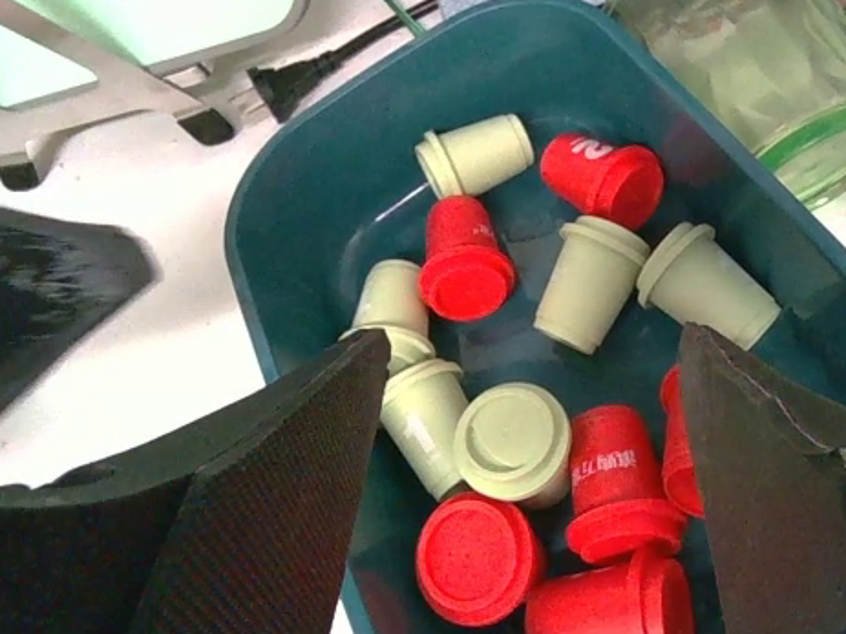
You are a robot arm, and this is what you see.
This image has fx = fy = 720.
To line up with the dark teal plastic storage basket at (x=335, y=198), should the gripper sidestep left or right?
Left.
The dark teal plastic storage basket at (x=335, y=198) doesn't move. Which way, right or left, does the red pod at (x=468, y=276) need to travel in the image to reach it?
Left.
